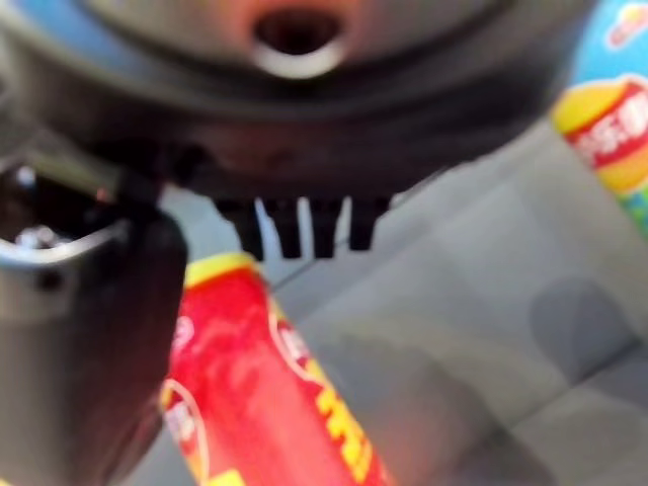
Operator: I need to know if the spot at (x=454, y=186) is closer than 50 cm to the camera. Answer yes or no.
Robot: yes
Operator: Which lies at the greater depth: the spot at (x=452, y=469) or the spot at (x=108, y=208)? Answer in a sentence.
Robot: The spot at (x=452, y=469), it's more distant.
Operator: Tell me the distance from the viewpoint to the spot at (x=578, y=406). I need it in cm. Tell me briefly.
Robot: Close to 22.6 cm.
Operator: From where this photo was taken, how far away is the spot at (x=376, y=330) in cm? Answer in a sentence.
Robot: The depth is 28.2 cm.
Operator: Guess how far the spot at (x=114, y=244) is from the lens. I need it in cm. Tell me briefly.
Robot: Somewhere near 6.6 cm.
Operator: Kindly provide the distance between the spot at (x=454, y=186) and the spot at (x=496, y=41). I need it in cm. Tell me briefly.
Robot: Best guess: 26.8 cm.
Operator: Based on this photo, what's the distance between the spot at (x=578, y=406) and the spot at (x=108, y=208) in cm? Answer in a sentence.
Robot: I'd say 31.1 cm.
